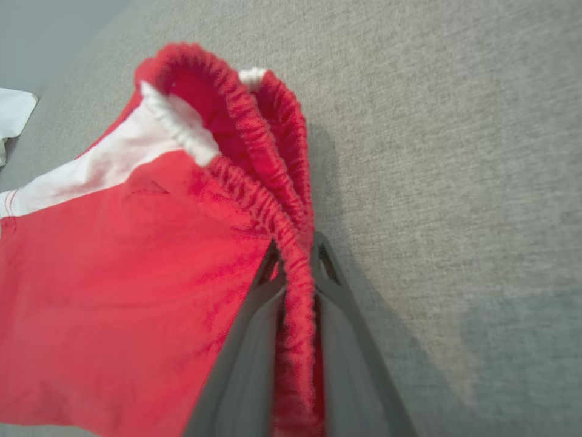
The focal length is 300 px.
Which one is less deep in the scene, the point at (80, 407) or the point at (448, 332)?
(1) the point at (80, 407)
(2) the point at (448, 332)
2
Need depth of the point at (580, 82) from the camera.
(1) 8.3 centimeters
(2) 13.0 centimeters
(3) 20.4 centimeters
1
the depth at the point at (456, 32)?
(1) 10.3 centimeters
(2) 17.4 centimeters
1
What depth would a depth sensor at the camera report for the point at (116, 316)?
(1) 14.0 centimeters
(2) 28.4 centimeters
1
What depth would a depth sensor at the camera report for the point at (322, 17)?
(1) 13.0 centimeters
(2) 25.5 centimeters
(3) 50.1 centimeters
1
